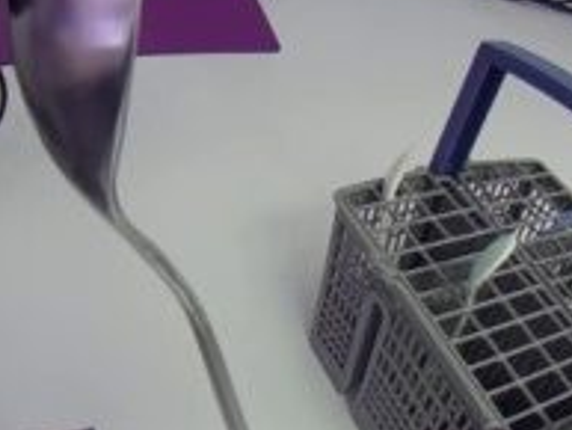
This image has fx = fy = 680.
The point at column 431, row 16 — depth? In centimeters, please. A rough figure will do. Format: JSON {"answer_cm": 87}
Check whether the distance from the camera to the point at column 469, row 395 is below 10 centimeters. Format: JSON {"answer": false}
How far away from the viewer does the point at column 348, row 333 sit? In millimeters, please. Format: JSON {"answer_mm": 367}
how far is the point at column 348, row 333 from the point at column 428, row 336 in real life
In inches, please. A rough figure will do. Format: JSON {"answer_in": 3}
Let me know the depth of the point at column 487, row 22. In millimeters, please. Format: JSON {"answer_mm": 886}
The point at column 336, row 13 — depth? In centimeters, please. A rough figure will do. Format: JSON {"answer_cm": 83}
